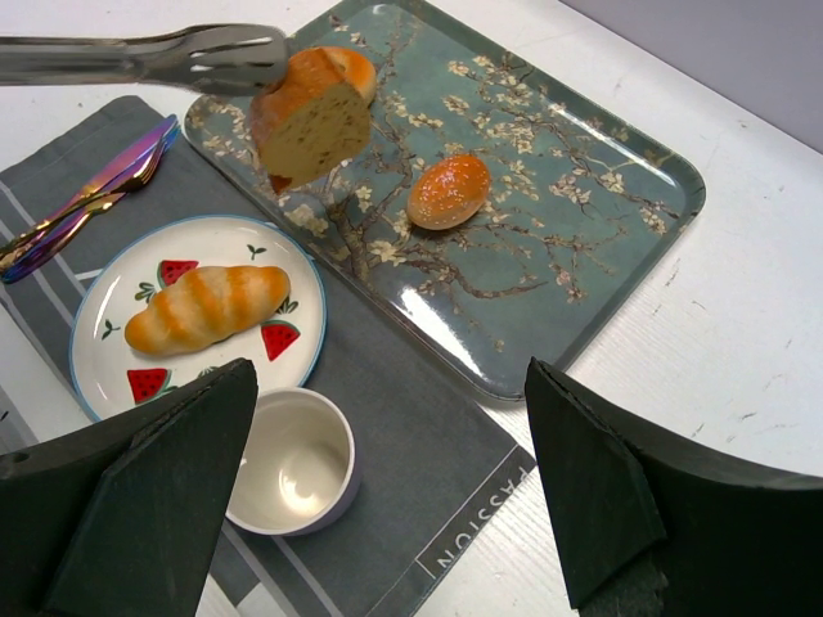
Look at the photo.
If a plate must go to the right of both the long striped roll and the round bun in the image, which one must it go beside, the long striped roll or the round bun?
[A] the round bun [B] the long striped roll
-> A
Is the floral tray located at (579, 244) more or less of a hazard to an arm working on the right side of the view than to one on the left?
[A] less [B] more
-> B
